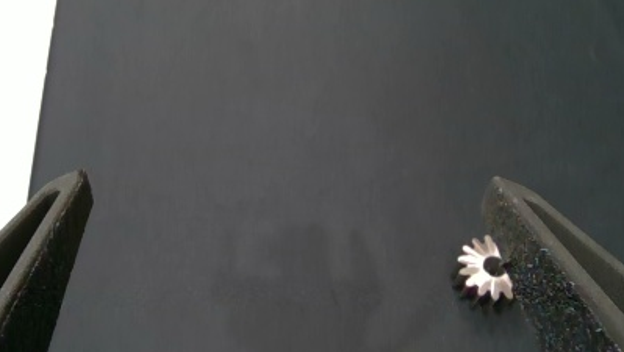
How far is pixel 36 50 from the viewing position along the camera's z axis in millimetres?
586

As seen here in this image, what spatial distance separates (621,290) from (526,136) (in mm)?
409

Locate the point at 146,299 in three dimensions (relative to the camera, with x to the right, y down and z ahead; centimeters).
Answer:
(-14.3, 10.6, 41.7)

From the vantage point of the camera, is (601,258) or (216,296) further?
(216,296)

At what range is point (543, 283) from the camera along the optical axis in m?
0.107

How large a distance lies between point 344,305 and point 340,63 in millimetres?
259

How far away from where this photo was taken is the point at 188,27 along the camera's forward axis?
1.920 feet

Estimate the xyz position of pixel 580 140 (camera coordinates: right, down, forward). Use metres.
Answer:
(0.231, -0.030, 0.477)

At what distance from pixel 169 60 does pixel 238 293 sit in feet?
0.943

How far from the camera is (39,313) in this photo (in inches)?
3.34

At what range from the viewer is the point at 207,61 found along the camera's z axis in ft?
1.824

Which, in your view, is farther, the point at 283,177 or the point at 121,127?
the point at 121,127

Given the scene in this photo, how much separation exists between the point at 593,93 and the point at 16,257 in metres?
0.524

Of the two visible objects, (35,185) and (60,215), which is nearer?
(60,215)

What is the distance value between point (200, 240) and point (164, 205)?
5.3 cm

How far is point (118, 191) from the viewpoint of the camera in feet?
1.559

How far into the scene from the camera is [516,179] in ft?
1.508

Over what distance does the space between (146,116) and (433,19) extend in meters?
0.321

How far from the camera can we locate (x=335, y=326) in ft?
1.309

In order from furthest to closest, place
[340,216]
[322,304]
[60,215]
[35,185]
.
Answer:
[35,185] > [340,216] > [322,304] > [60,215]

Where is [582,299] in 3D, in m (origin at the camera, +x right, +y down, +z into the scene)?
(0.047, 0.022, 0.094)

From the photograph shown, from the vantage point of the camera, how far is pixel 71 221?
10.6 centimetres

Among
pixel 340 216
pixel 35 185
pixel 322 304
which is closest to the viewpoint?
pixel 322 304
